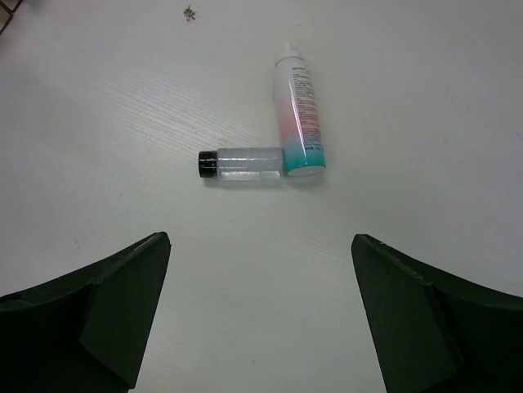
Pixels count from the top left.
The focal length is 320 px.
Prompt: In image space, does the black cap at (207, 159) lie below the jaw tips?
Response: no

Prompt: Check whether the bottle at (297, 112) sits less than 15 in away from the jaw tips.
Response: yes

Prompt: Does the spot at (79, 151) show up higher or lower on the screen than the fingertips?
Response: higher

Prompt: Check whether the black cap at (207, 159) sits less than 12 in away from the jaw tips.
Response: yes

